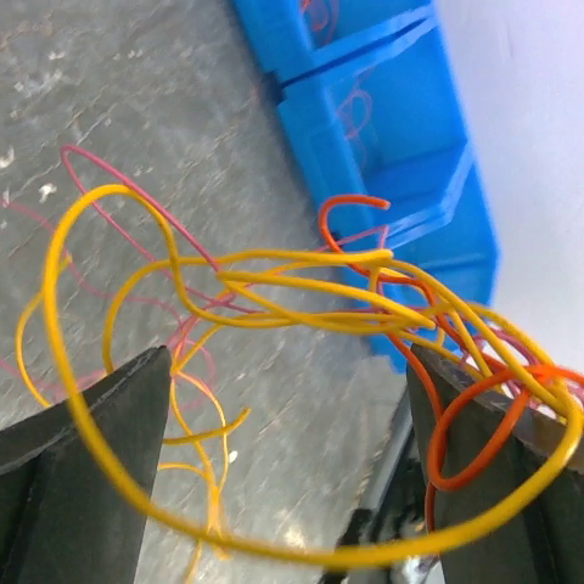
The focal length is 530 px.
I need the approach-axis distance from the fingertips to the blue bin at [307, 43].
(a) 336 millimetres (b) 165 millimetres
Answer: a
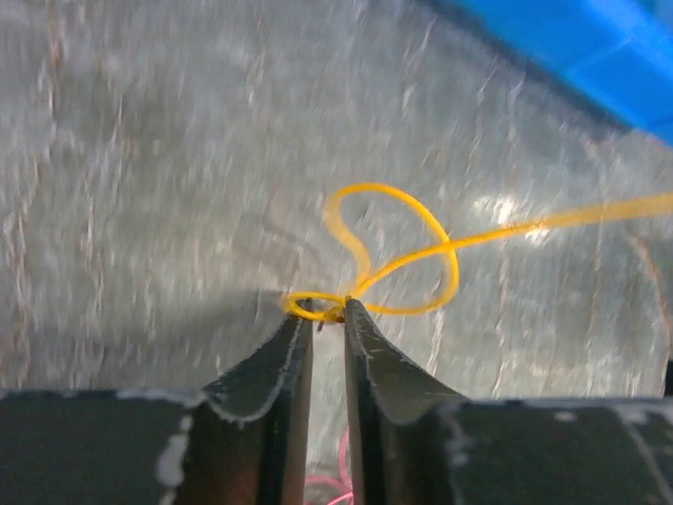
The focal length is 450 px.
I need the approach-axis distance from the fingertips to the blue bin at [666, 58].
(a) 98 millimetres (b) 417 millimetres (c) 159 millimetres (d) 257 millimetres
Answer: a
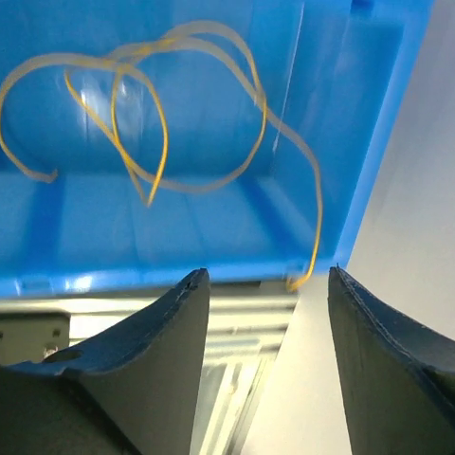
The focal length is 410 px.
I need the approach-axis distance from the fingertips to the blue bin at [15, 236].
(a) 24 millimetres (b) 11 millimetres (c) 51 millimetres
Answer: c
